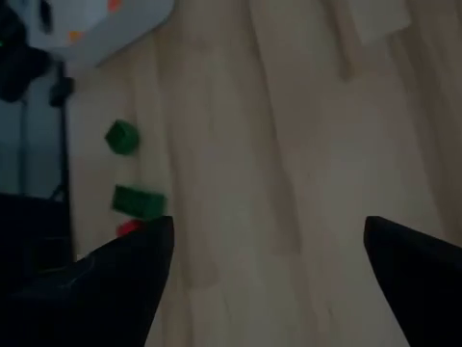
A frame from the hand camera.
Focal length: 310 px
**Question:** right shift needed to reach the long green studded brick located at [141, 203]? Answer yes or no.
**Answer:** No

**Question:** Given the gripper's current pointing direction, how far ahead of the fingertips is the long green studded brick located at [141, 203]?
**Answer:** Approximately 9 inches

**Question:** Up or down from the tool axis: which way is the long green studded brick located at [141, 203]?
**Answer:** Down

